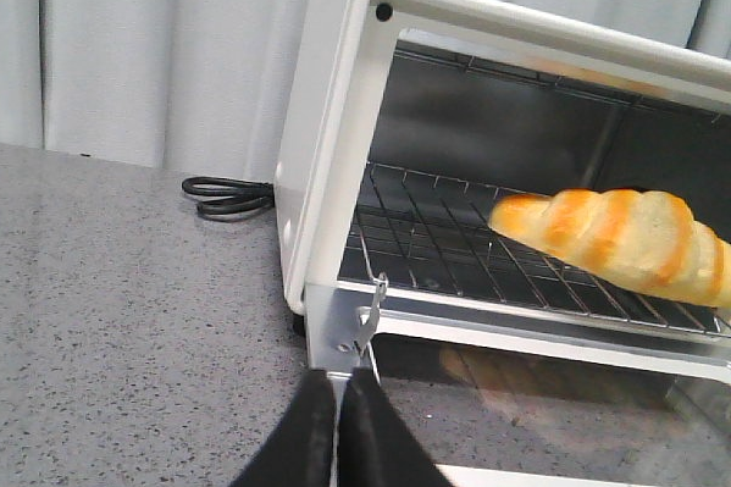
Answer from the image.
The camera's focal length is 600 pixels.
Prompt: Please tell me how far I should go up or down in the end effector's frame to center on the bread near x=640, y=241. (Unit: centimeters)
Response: down: 4.2 cm

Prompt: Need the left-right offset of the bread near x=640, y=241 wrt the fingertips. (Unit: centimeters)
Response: right: 16.4 cm

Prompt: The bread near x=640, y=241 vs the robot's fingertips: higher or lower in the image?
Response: higher

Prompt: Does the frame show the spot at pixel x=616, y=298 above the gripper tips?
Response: yes

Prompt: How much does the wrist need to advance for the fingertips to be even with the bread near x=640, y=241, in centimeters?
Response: 20.6 cm

